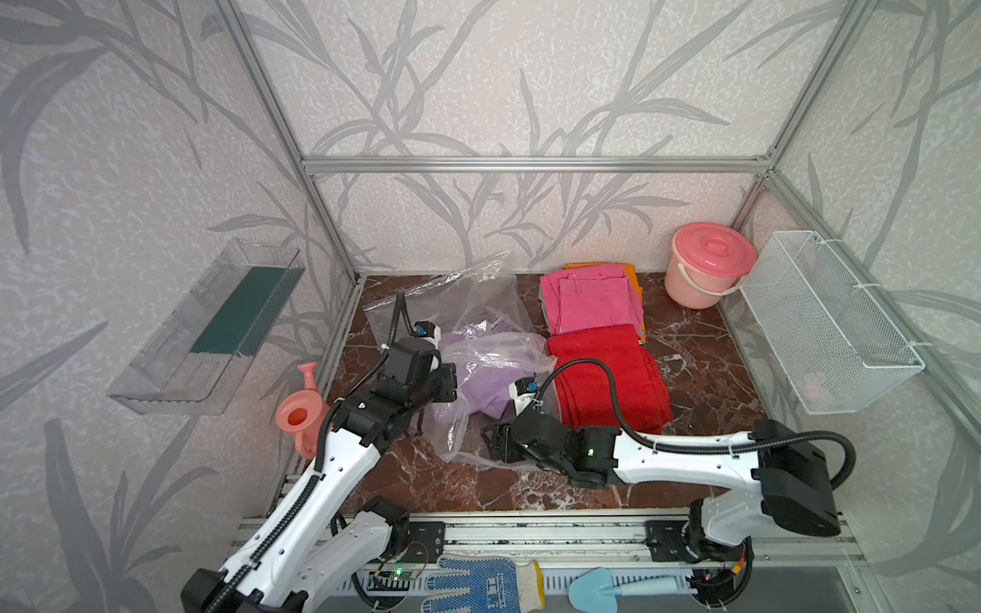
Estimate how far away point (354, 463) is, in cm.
46.5
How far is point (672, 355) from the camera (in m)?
1.036
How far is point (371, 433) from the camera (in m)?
0.487
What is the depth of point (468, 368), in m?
0.826
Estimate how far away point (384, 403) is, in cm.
52.6
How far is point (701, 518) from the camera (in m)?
0.649
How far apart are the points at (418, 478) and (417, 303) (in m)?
0.516
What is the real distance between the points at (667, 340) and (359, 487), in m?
0.863
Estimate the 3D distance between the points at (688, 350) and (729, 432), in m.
0.235
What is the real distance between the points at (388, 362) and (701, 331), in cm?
90.5
